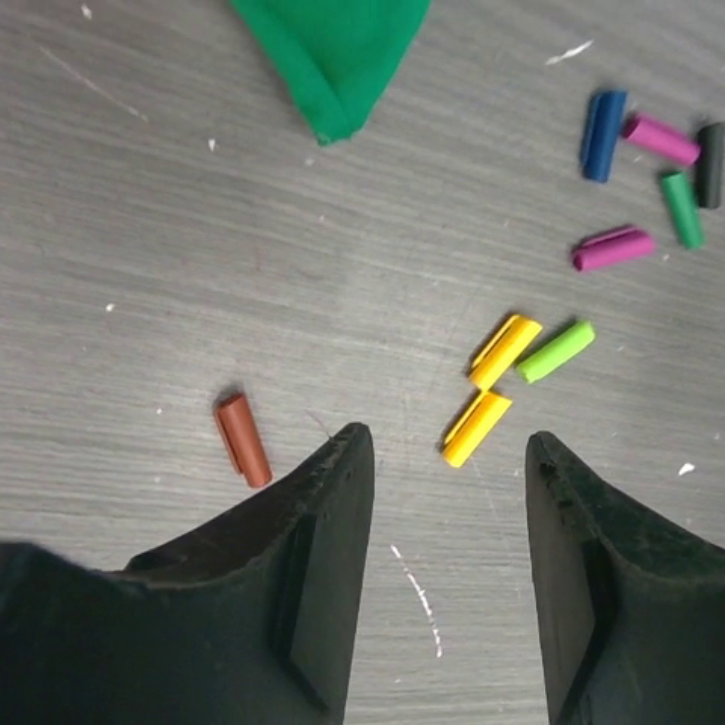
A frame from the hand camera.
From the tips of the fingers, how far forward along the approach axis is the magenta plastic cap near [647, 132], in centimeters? 19.7 centimeters ahead.
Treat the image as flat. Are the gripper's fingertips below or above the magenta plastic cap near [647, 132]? The gripper's fingertips appear below the magenta plastic cap near [647, 132] in the image.
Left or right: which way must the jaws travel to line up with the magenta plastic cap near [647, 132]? The answer is right.
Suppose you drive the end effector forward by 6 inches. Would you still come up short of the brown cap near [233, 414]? no
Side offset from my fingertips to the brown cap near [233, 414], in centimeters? Looks like 9.0 centimeters left.
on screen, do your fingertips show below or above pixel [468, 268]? In the photo, the fingertips are below pixel [468, 268].
